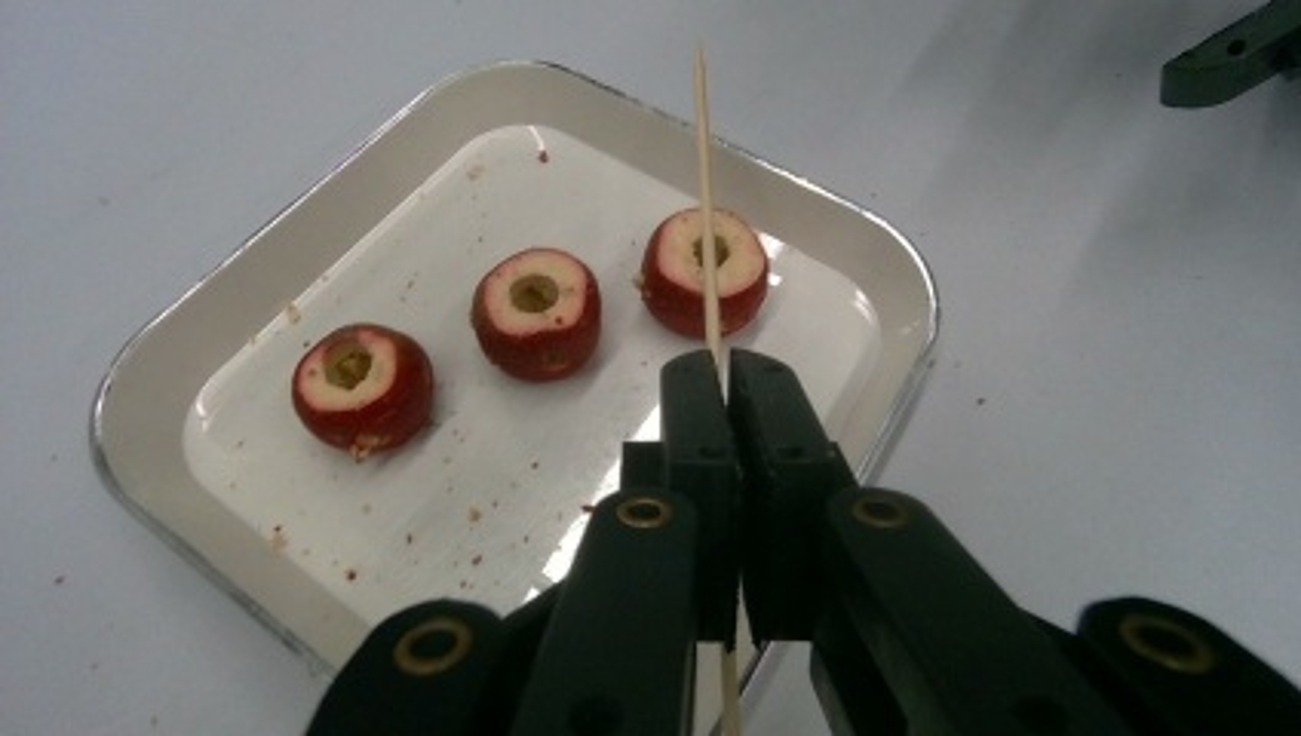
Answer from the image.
- Which direction on screen, down or up, brings the white tray seen at <523, 161> to the fruit seen at <363, 375>?
= down
- If we moved the fruit seen at <363, 375> instead of the camera, which way sideways would it need to go to be horizontally centred in the photo?
= right
- Is the fruit seen at <363, 375> too wide for the robot's fingers, which open to 1.5 cm?
= Yes.
